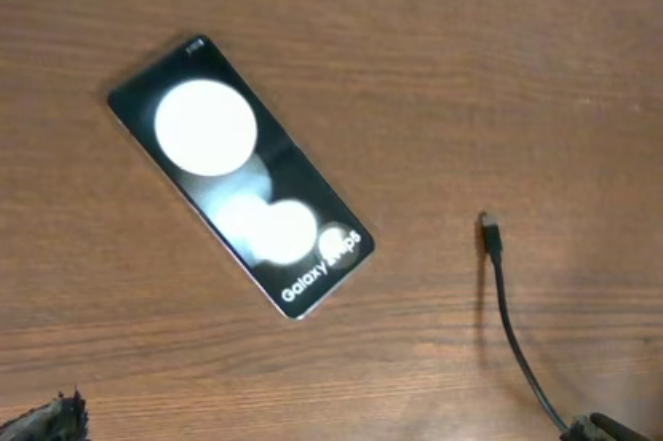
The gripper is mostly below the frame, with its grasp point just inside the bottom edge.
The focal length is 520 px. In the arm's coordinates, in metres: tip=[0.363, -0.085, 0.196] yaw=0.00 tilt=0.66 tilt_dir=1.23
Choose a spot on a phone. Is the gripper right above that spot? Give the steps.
Phone: pixel (190, 109)
Where the gripper would land: (239, 367)
Gap right in the picture: about -0.034 m
Gap up in the picture: about 0.145 m
Picture right, in the arm's axes = (cos(yaw), sin(yaw)) = (cos(0.00), sin(0.00)) = (1.000, 0.000)
Picture up, in the arm's axes = (-sin(yaw), cos(yaw)) = (0.000, 1.000)
Move = gap right * picture right + gap up * picture up = -0.034 * (1.000, 0.000) + 0.145 * (0.000, 1.000) = (-0.034, 0.145) m
Target = tip + move = (0.363, -0.085) + (-0.034, 0.145) = (0.329, 0.060) m
Distance to move = sqrt((-0.034)^2 + 0.145^2) = 0.149 m
Lined up (within 0.02 m)? 0.149 >= 0.02, so no
